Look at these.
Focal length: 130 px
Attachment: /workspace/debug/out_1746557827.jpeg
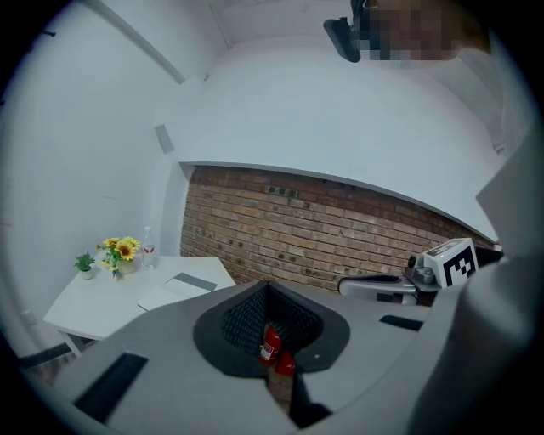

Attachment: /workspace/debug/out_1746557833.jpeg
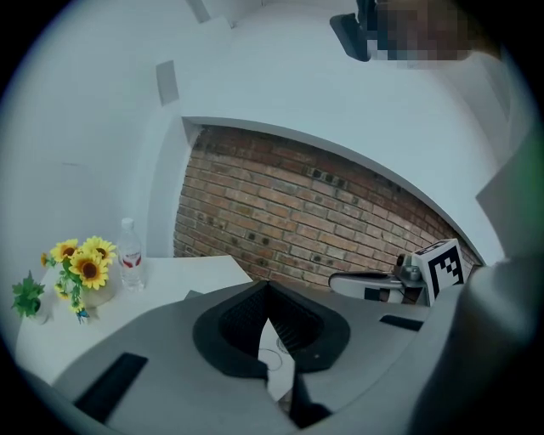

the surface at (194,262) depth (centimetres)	52
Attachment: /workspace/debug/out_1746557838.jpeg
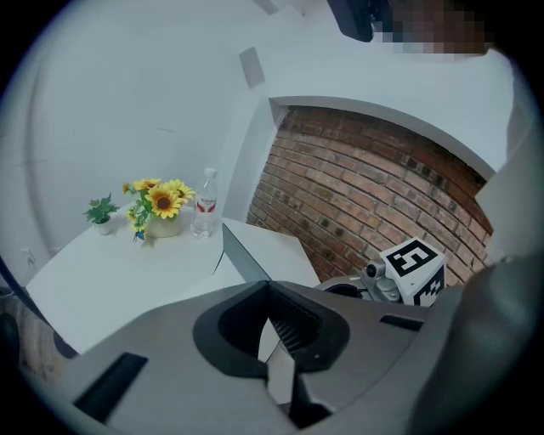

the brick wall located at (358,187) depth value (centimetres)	48
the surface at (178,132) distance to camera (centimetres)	50
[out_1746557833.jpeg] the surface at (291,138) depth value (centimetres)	54
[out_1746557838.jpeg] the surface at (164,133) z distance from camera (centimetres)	46
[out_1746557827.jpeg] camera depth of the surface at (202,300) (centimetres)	6
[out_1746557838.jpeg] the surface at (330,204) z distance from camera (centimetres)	57
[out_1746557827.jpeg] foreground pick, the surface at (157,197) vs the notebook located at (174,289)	notebook located at (174,289)
